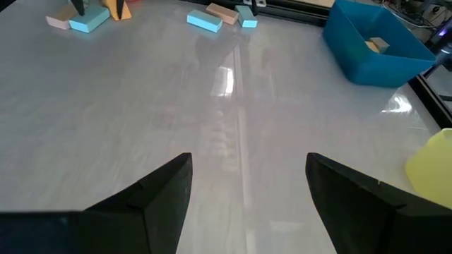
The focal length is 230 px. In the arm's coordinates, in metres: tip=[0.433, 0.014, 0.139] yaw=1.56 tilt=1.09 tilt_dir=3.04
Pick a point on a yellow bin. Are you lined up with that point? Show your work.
Yellow bin: pixel (429, 165)
Going straight down, the gripper lands at: (210, 243)
Error right in the picture ≈ 0.252 m
Error up in the picture ≈ 0.086 m
Picture right, in the arm's axes = (cos(yaw), sin(yaw)) = (cos(1.56), sin(1.56)) = (0.011, 1.000)
Picture up, in the arm's axes = (-sin(yaw), cos(yaw)) = (-1.000, 0.011)
Move = error right · picture right + error up · picture up = 0.252 · (0.011, 1.000) + 0.086 · (-1.000, 0.011) = (-0.083, 0.253) m
Target = tip + move = (0.433, 0.014) + (-0.083, 0.253) = (0.350, 0.267) m
Length of the move = √((-0.083)² + 0.253²) = 0.266 m
Lined up (within 0.02 m)? 0.266 ≥ 0.02, so no
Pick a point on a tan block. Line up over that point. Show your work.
Tan block: pixel (58, 20)
Going straight down, the gripper lands at: (210, 243)
Error right in the picture ≈ -0.252 m
Error up in the picture ≈ 0.294 m
Picture right, in the arm's axes = (cos(yaw), sin(yaw)) = (cos(1.56), sin(1.56)) = (0.011, 1.000)
Picture up, in the arm's axes = (-sin(yaw), cos(yaw)) = (-1.000, 0.011)
Move = error right · picture right + error up · picture up = -0.252 · (0.011, 1.000) + 0.294 · (-1.000, 0.011) = (-0.297, -0.249) m
Target = tip + move = (0.433, 0.014) + (-0.297, -0.249) = (0.136, -0.235) m
Length of the move = √((-0.297)² + (-0.249)²) = 0.388 m
Lined up before moving (within 0.02 m)? 0.388 ≥ 0.02, so no
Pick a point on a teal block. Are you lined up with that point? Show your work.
Teal block: pixel (200, 18)
Going straight down, the gripper lands at: (210, 243)
Error right in the picture ≈ -0.040 m
Error up in the picture ≈ 0.368 m
Picture right, in the arm's axes = (cos(yaw), sin(yaw)) = (cos(1.56), sin(1.56)) = (0.011, 1.000)
Picture up, in the arm's axes = (-sin(yaw), cos(yaw)) = (-1.000, 0.011)
Move = error right · picture right + error up · picture up = -0.040 · (0.011, 1.000) + 0.368 · (-1.000, 0.011) = (-0.368, -0.036) m
Target = tip + move = (0.433, 0.014) + (-0.368, -0.036) = (0.065, -0.022) m
Length of the move = √((-0.368)² + (-0.036)²) = 0.370 m
Lined up (within 0.02 m)? 0.370 ≥ 0.02, so no
